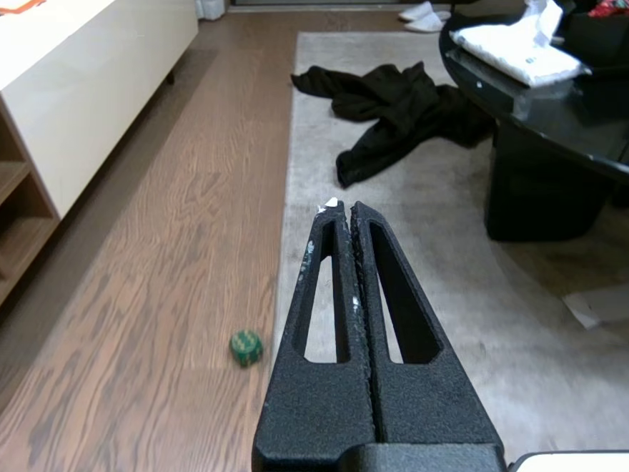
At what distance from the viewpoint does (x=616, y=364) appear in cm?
83.7

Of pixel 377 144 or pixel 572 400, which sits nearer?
pixel 572 400

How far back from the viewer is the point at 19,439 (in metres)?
0.735

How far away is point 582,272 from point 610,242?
0.457 feet

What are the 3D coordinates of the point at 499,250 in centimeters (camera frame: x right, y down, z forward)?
(40.7, 3.3, 105.2)

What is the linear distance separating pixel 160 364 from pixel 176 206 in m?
0.464

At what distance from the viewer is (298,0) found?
96.89 inches

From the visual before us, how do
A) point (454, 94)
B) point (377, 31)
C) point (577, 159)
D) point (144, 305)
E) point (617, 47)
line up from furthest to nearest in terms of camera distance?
point (377, 31)
point (454, 94)
point (144, 305)
point (617, 47)
point (577, 159)

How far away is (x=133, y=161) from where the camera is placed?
4.355 ft

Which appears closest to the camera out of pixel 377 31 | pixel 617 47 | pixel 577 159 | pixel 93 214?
pixel 577 159

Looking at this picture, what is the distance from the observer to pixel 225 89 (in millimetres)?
1673

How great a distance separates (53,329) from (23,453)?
9.64 inches

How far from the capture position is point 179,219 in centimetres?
114.0

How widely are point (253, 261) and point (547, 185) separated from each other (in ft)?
2.084

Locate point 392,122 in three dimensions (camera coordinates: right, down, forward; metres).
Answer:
(0.212, -0.321, 1.334)

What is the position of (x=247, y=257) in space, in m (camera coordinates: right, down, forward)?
(-0.157, 0.050, 1.042)

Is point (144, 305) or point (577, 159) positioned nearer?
point (577, 159)

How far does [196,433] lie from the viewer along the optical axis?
29.34 inches

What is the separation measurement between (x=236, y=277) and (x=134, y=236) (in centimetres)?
29.3

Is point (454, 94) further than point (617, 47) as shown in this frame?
Yes

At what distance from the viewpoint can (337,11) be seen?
230.7 centimetres

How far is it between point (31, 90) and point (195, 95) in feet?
2.680

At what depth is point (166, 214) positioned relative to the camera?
115.4 cm
